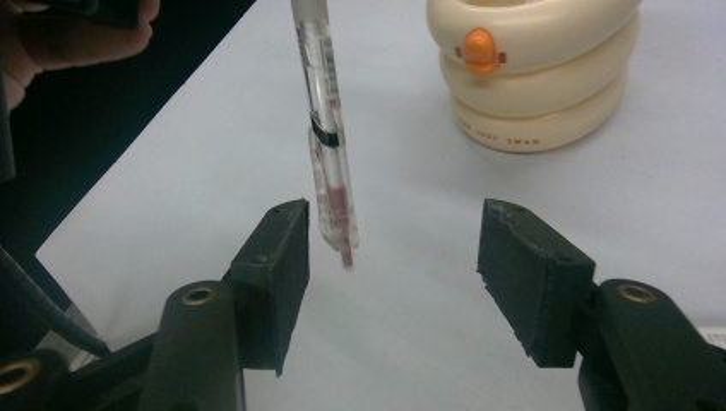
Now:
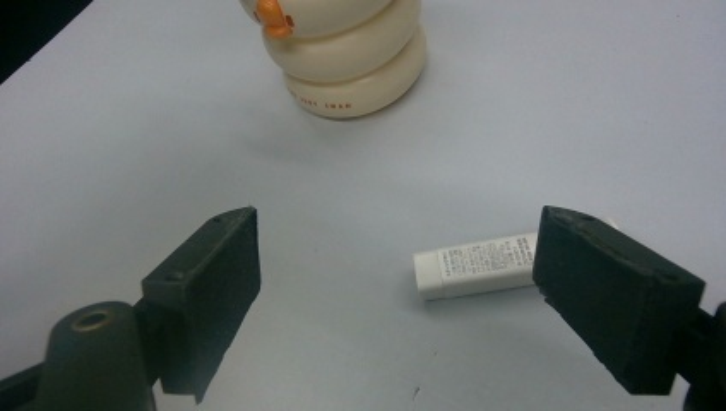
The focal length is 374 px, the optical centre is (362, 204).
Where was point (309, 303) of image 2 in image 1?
[501, 363]
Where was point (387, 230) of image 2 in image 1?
hidden
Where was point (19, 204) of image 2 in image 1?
[189, 222]
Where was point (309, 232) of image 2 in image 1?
hidden
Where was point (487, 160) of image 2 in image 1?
[721, 211]
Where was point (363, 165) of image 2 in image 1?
[550, 207]
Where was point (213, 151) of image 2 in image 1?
[371, 181]
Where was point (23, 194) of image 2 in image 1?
[191, 212]
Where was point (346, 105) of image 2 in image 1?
[532, 140]
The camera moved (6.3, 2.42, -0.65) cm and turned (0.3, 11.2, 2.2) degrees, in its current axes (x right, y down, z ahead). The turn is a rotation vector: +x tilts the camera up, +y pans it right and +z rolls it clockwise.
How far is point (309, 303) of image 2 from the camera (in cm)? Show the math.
Match in image 1: (501, 363)
Lens distortion: small
With the camera's turn undone = (501, 363) rotated by (-0.3, -11.2, -2.2) degrees = (428, 353)
Shift in x = 428 - 309 = 119 px
Pixels from centre = 428 - 362 = 66 px
Depth = (focal length · move right - pixels from centre · move ahead) / shift = (374 · 6.3 - 66 · (-0.65)) / 119 = (2356.2 - (-42.9)) / 119 = 2399.1 / 119 = 20.2 cm
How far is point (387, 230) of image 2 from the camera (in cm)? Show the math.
Match in image 1: hidden, so can't triangulate
Depth by eye ≈ 20.9 cm
